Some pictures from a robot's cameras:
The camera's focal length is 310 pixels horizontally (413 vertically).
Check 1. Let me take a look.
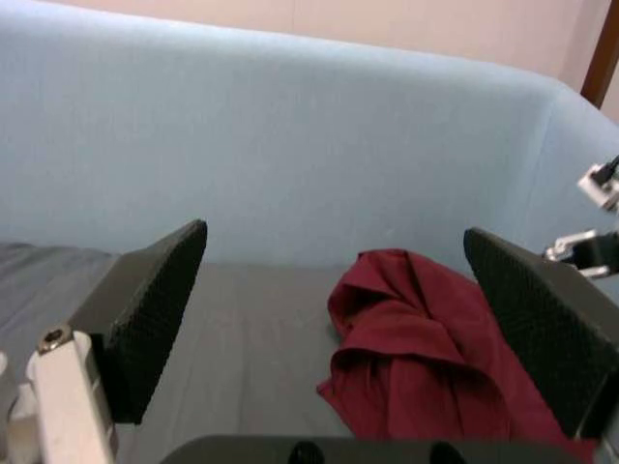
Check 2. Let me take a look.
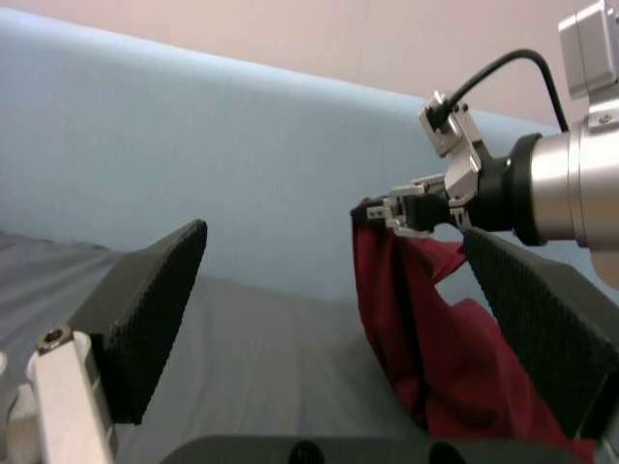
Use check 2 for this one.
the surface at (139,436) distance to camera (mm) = 332
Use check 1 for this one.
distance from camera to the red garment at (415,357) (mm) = 399
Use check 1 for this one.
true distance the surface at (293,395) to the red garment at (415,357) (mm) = 169
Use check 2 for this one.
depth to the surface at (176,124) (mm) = 680
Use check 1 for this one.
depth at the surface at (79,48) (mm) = 588
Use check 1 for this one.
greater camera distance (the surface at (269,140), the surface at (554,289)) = surface at (269,140)
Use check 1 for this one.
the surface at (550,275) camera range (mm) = 90
